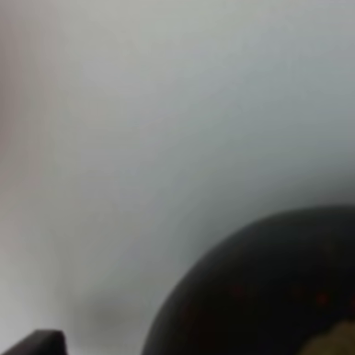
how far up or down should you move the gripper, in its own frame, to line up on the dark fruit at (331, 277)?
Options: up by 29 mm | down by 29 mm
up by 29 mm
